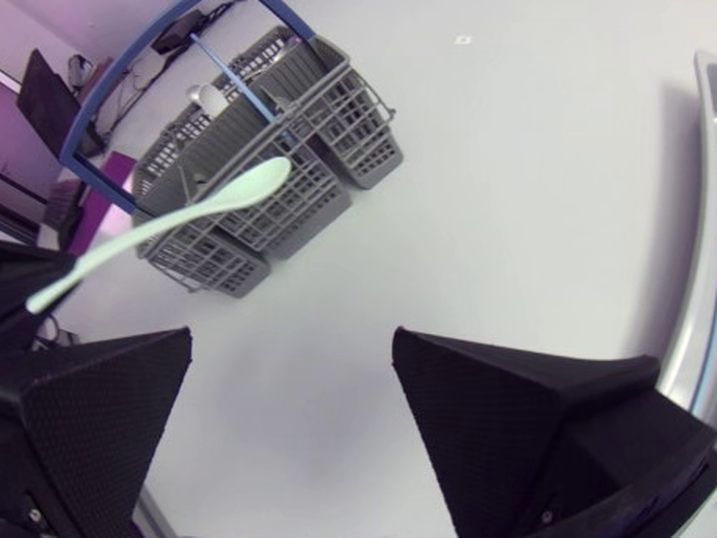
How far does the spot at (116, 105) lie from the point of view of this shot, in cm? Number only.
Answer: 94.8
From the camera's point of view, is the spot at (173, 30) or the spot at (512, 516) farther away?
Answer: spot at (173, 30)
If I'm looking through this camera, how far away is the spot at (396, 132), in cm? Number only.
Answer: 32.6
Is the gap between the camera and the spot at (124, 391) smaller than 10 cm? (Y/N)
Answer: Y.
